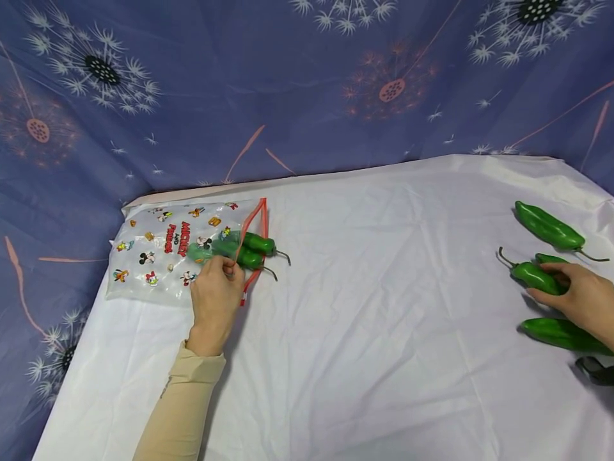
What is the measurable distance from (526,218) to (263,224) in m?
0.507

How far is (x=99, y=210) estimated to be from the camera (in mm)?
599

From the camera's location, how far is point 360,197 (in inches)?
26.08

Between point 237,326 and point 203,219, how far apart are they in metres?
0.231

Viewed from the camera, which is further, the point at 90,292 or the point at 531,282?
the point at 90,292

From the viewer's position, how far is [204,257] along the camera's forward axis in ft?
1.820

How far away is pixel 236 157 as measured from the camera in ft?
1.925

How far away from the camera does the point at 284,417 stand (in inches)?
17.02

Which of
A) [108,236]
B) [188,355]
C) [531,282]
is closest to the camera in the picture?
[188,355]

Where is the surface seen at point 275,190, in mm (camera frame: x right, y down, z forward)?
(-74, -102, 682)

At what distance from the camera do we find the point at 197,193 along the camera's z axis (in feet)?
2.285

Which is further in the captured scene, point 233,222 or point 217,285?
point 233,222

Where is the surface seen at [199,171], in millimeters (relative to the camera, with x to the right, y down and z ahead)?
(-233, -143, 634)

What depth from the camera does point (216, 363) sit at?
401 mm

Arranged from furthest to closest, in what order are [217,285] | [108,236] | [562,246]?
[108,236] > [562,246] > [217,285]

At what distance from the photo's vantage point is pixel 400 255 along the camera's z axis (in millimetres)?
572

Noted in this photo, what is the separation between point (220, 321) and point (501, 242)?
1.736 feet

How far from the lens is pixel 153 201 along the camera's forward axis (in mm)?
680

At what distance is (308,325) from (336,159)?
14.63 inches

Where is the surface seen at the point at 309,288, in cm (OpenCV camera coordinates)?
(0.4, 11.8, 54.7)

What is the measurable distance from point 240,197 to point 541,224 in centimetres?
59.4

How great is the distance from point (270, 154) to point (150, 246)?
306 mm
